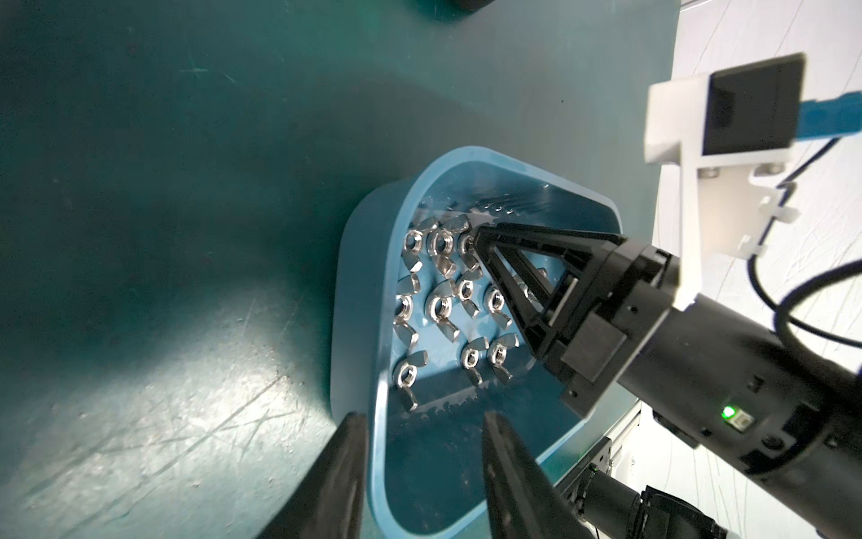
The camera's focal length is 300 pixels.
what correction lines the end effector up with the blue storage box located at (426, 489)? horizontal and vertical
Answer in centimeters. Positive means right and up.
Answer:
[-0.1, -7.2]
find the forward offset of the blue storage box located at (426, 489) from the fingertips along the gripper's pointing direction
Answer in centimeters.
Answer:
2.3
